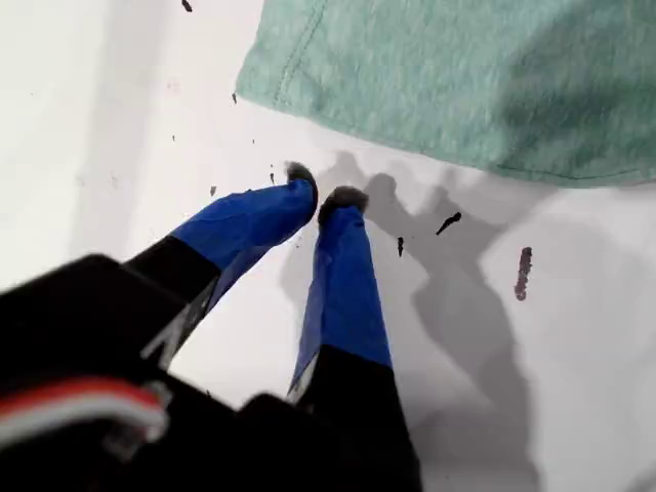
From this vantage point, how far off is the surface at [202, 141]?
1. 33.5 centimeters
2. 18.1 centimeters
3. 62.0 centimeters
2
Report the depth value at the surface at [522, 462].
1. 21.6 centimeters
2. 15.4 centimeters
2
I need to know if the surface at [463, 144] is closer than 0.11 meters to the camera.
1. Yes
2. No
2
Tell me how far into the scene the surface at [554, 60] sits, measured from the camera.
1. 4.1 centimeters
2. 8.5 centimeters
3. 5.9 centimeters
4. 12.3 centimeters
4
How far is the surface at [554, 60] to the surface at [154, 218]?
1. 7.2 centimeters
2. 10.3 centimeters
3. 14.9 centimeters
3
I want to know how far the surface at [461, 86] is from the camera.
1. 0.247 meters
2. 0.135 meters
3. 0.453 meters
2
